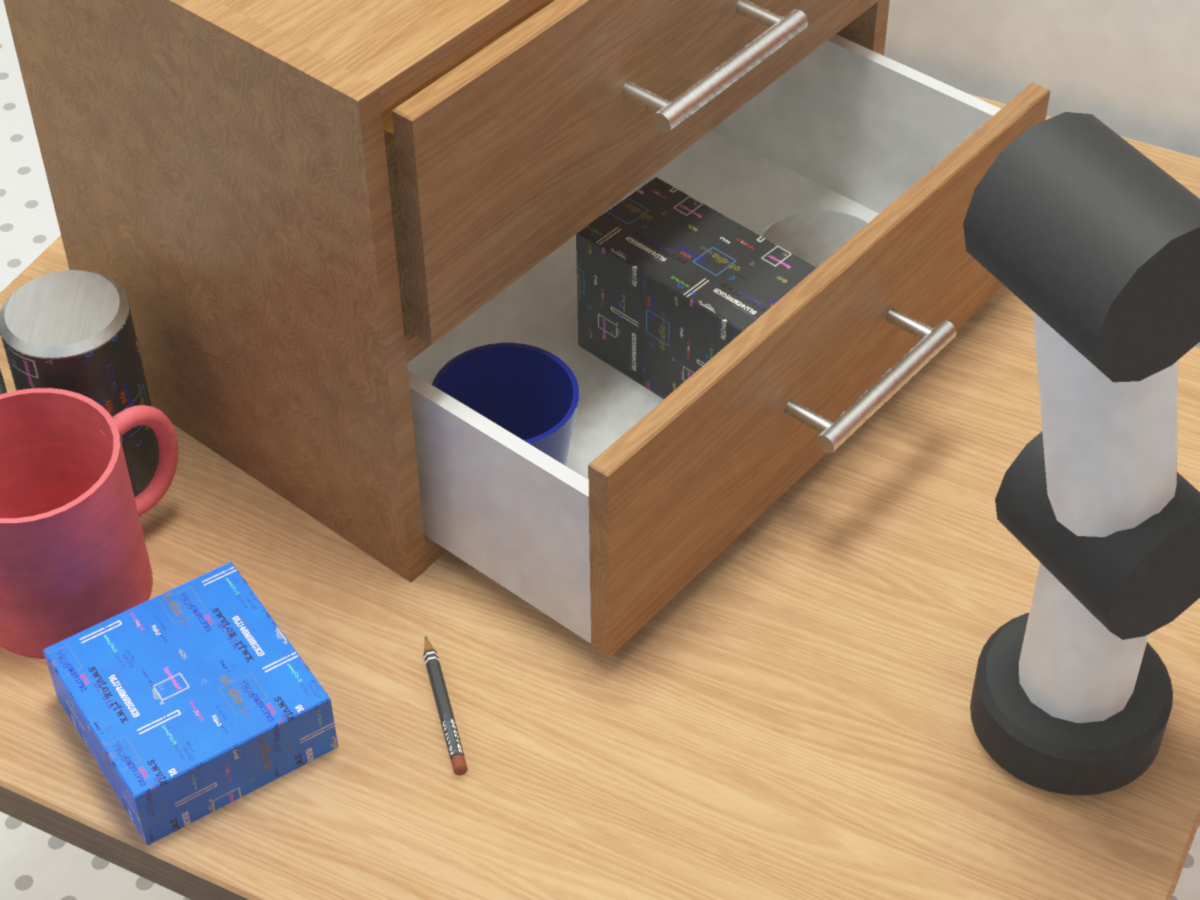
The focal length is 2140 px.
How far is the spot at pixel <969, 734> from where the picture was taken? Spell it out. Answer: one hundred five centimetres
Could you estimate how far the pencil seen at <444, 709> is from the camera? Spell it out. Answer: one hundred five centimetres
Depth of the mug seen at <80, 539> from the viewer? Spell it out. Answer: one hundred four centimetres
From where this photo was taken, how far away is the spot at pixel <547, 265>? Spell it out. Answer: one hundred twenty-seven centimetres
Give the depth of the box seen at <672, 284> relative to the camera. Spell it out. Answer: one hundred thirteen centimetres
